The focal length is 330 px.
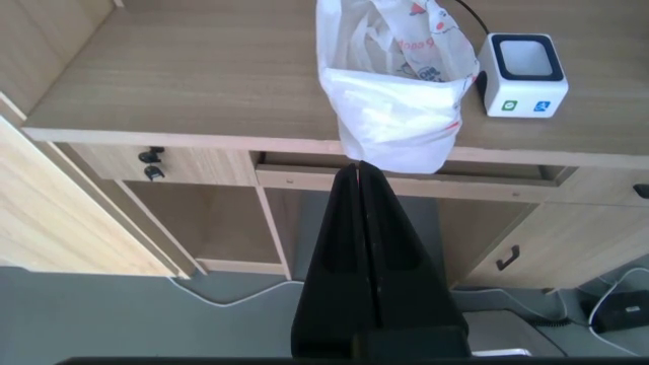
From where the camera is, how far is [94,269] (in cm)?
97.5

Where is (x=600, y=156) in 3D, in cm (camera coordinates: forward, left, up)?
(45.7, -38.2, 4.5)

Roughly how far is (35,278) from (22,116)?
88.8cm

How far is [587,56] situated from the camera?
57.5 centimetres

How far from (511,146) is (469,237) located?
1.610 ft

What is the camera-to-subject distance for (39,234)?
0.80 meters

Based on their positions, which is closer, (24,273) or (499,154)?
(499,154)

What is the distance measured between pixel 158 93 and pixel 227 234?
1.927 ft

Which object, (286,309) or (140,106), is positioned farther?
(286,309)

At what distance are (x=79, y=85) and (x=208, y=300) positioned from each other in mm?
730

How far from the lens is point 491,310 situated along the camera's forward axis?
1012 mm

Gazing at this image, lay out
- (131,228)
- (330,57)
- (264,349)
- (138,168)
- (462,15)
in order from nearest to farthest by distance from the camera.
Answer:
(330,57) → (138,168) → (462,15) → (131,228) → (264,349)

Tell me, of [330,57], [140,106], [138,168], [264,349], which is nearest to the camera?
[330,57]

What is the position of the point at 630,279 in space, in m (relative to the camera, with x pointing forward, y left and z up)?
(1.094, -1.006, -0.291)

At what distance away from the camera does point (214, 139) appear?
18.71 inches

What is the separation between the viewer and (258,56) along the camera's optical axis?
22.54 inches

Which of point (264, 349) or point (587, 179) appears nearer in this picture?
point (587, 179)

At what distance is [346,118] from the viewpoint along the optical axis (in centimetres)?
42.0

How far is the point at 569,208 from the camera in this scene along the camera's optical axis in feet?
1.96

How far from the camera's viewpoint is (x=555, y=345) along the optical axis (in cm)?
94.2

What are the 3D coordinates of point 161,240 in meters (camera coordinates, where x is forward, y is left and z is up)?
(0.866, 0.408, -0.131)

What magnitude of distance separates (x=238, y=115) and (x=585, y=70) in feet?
1.87

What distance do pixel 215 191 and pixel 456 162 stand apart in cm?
79.9
